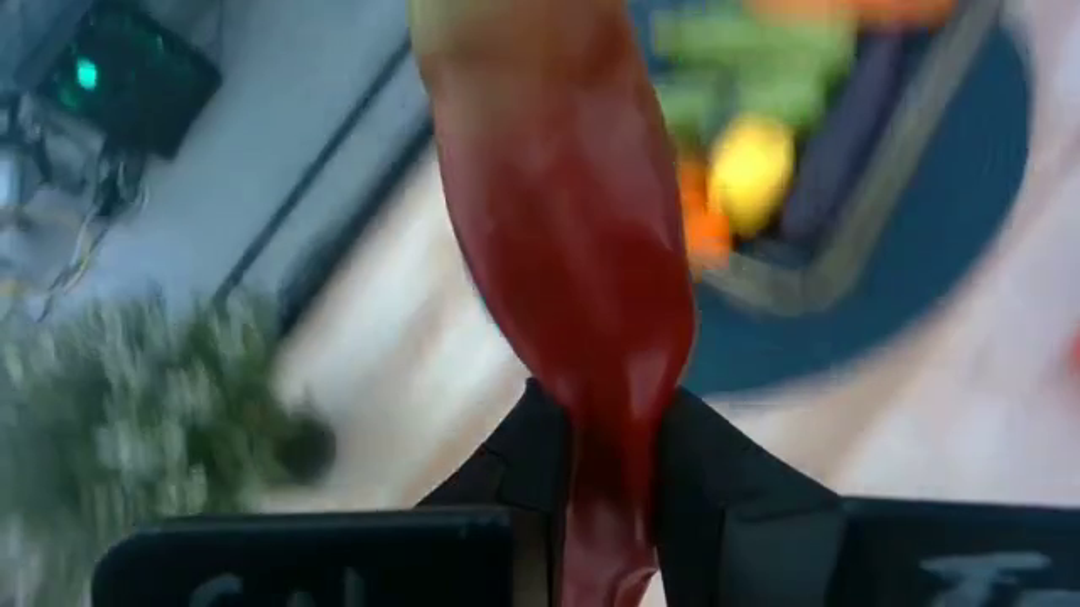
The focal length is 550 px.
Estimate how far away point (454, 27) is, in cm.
7.6
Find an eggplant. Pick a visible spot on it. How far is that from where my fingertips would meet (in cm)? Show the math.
Where the fingertips would meet: at (596, 404), depth: about 11.0 cm
Eggplant: at (837, 150), depth: about 31.0 cm
Forward = object depth - fingertip depth = 31.0 - 11.0 = 20.0 cm
Right of the fingertips: about 15.7 cm
Down from the fingertips: about -11.0 cm
Straight-line distance = sqrt(forward^2 + right^2 + down^2) = sqrt(20.0^2 + 15.7^2 + (-11.0)^2) = 27.7 cm
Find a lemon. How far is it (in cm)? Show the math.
Location: (751, 167)
Edges: (713, 159), (784, 189)
Size in the image = sqrt((784 - 713)^2 + (189 - 159)^2) = 77 px
Real size: about 4.4 cm
Depth = focal length * real size / size in the image = 550 * 4.4 / 77 = 31.4 cm
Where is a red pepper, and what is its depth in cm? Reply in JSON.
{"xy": [557, 154], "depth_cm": 8.0}
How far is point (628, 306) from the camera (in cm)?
8.5
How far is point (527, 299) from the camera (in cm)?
8.6
